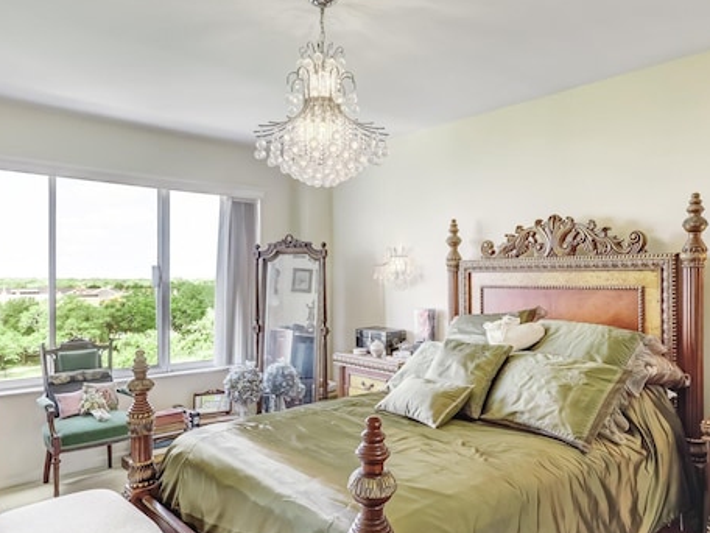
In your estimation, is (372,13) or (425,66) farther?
(425,66)

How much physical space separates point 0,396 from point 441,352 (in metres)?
3.17

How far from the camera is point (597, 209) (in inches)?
126

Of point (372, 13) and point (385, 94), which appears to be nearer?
point (372, 13)

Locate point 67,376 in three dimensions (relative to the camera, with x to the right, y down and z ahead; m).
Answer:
(-2.06, 0.80, 3.77)

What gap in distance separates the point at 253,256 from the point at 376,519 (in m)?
3.90

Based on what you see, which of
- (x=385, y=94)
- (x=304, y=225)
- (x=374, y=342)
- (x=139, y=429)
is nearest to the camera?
(x=139, y=429)

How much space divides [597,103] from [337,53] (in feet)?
5.59

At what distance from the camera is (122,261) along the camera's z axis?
14.3ft

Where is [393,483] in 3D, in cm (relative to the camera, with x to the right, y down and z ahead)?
(9, 52, 120)

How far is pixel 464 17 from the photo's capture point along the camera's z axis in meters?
2.44

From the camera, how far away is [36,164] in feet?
12.9

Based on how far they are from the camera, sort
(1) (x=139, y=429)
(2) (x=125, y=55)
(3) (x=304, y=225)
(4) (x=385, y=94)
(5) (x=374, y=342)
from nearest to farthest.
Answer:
(1) (x=139, y=429), (2) (x=125, y=55), (4) (x=385, y=94), (5) (x=374, y=342), (3) (x=304, y=225)

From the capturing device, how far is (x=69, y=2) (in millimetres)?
2389

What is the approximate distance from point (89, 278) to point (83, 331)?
425 millimetres

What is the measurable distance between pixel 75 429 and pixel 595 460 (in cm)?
319

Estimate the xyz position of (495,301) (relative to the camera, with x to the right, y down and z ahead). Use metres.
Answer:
(1.00, 0.25, 3.55)

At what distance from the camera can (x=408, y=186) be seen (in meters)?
4.46

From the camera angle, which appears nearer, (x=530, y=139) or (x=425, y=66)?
(x=425, y=66)

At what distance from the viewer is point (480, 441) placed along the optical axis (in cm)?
207

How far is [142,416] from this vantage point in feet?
7.55

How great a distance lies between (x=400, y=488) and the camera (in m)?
1.60

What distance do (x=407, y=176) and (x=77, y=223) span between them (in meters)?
2.71
